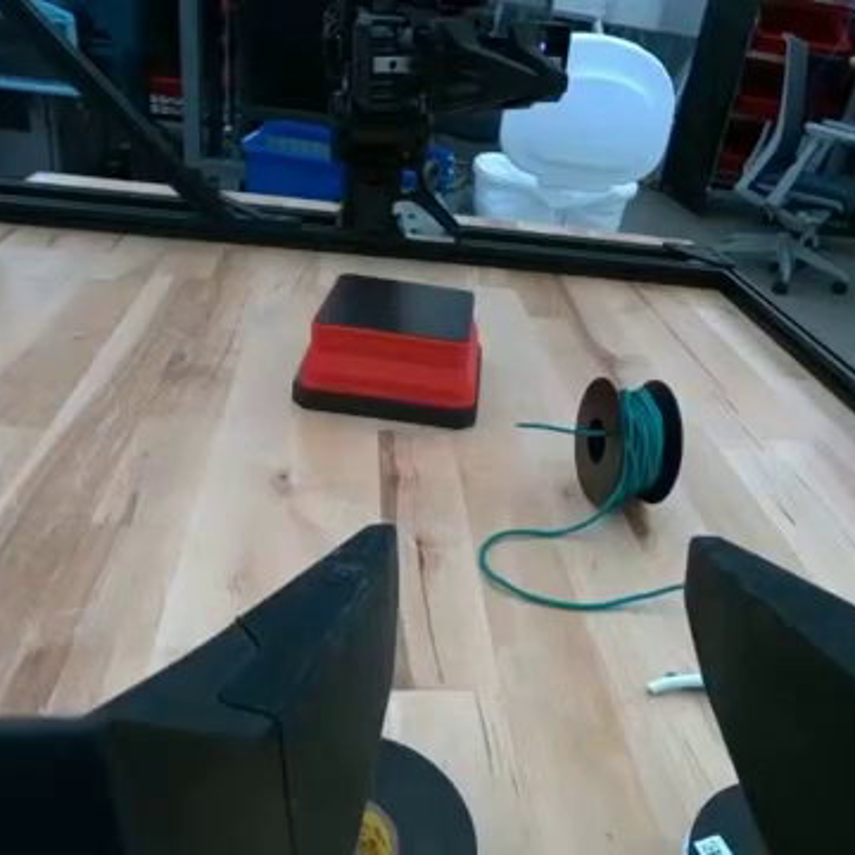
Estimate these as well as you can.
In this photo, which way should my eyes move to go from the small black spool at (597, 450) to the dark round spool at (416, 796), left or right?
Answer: Left.
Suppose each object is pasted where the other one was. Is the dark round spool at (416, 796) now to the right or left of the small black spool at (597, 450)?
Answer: Right.
